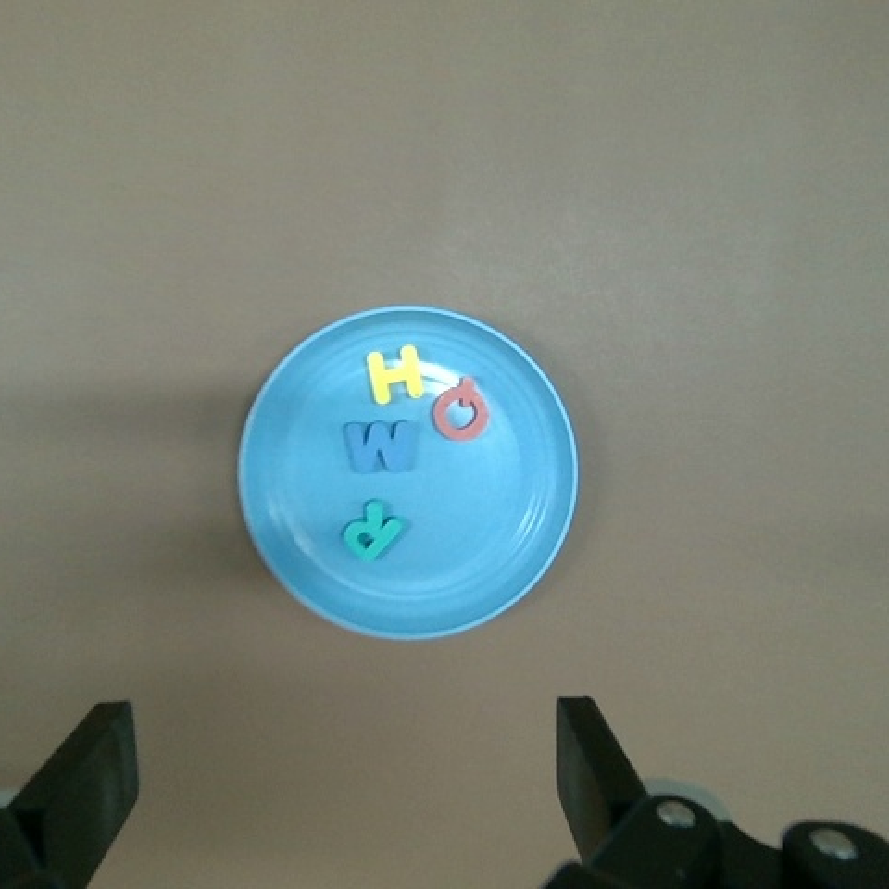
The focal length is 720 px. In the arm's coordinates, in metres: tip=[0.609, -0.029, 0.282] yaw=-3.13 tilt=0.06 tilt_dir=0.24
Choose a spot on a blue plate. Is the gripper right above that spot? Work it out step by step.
Blue plate: at (410, 449)
Going straight down, the gripper lands at: (400, 486)
Error right in the picture ≈ 0.006 m
Error up in the picture ≈ 0.023 m
Picture right, in the arm's axes = (cos(yaw), sin(yaw)) = (cos(-3.13), sin(-3.13)) = (-1.000, -0.012)
Picture up, in the arm's axes = (-sin(yaw), cos(yaw)) = (0.012, -1.000)
Move = error right * picture right + error up * picture up = 0.006 * (-1.000, -0.012) + 0.023 * (0.012, -1.000) = (-0.006, -0.023) m
Target = tip + move = (0.609, -0.029) + (-0.006, -0.023) = (0.603, -0.052) m
Length of the move = sqrt((-0.006)^2 + (-0.023)^2) = 0.024 m
Lined up (within 0.02 m)? 0.024 >= 0.02, so no
